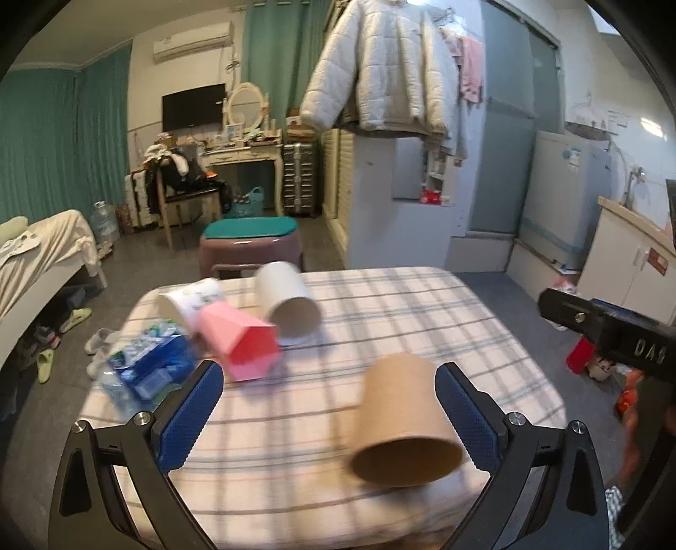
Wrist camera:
Depth-wise, pixel column 425, row 147 exceeds pixel column 506, row 435 by 1037 mm.
Relative to the camera, pixel column 291, row 467 sits at a depth of 184 mm.
Of the pair pixel column 200, row 204 and pixel column 500, row 101, the one farther out is pixel column 200, row 204.
Pixel column 174, row 116 lies at a distance from pixel column 330, row 186 of about 1892 mm.
In this image, the depth of pixel column 330, row 186 is roughly 2066 mm.
Pixel column 174, row 116 appears at a camera distance of 1914 mm.
The estimated distance from pixel column 200, row 204 to pixel column 291, row 467 is 2761 mm.
